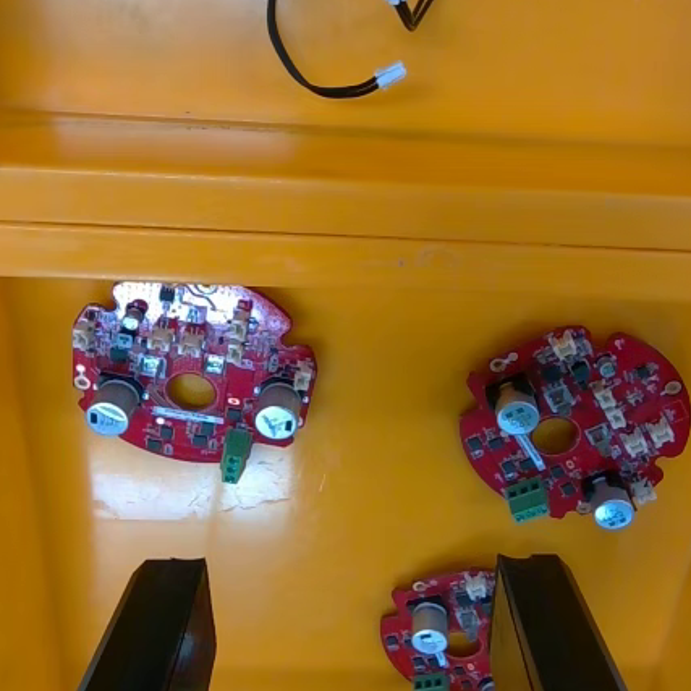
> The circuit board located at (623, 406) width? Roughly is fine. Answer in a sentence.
The estimated width of the circuit board located at (623, 406) is 9 centimeters.
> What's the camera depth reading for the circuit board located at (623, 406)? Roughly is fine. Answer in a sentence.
From the look of it, the circuit board located at (623, 406) is 25 centimeters from the camera.
